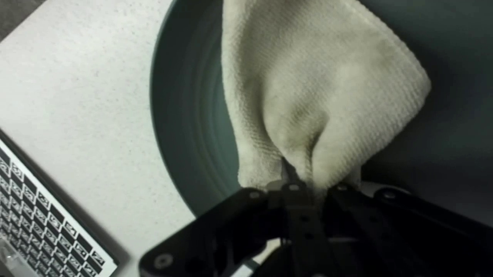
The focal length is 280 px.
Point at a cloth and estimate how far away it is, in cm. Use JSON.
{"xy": [331, 81], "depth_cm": 14.9}
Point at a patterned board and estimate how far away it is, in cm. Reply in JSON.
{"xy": [46, 223], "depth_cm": 46.2}
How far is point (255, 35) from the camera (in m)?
0.15
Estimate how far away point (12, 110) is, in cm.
37.4
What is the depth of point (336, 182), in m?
0.14
